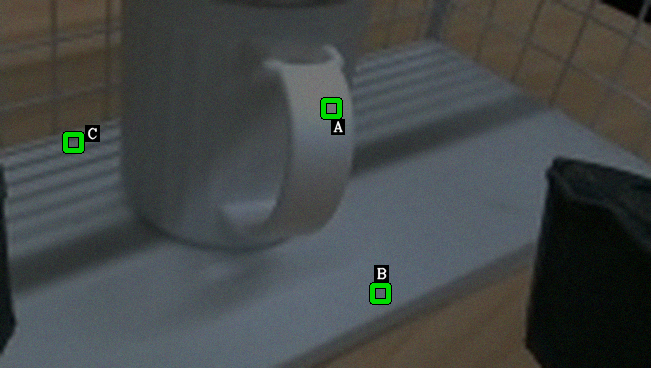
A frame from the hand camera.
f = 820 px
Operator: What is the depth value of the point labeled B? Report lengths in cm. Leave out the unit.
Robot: 30.1
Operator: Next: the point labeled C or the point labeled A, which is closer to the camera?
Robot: point labeled A
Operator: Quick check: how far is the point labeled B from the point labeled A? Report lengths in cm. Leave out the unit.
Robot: 8.4
